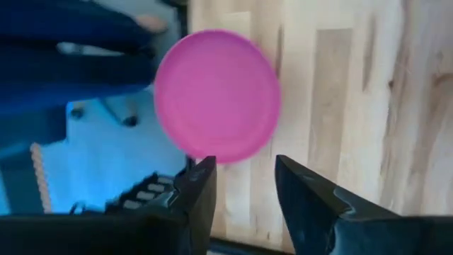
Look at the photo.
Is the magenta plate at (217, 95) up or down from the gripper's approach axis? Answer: Down
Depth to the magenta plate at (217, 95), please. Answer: 35.6 cm
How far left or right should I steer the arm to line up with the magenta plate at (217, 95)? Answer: Left by 2.5 cm
